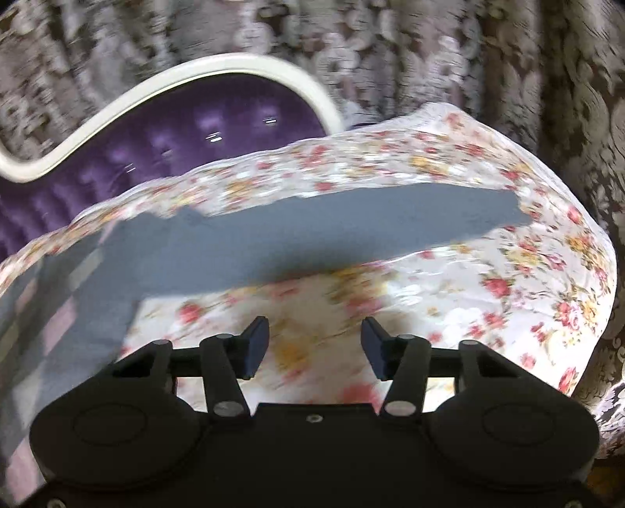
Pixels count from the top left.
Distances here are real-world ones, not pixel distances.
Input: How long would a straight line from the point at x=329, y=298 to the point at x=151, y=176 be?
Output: About 44.7 cm
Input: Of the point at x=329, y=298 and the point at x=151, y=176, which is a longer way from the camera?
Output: The point at x=151, y=176
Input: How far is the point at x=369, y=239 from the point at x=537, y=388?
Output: About 22.1 cm
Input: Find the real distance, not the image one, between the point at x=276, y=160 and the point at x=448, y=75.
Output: About 35.8 cm
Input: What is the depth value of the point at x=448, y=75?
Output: About 42.3 cm
